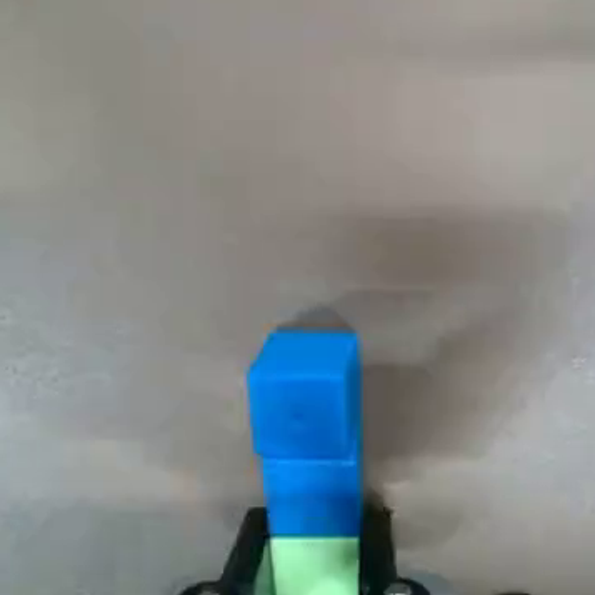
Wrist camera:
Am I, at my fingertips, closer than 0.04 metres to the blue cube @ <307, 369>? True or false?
False.
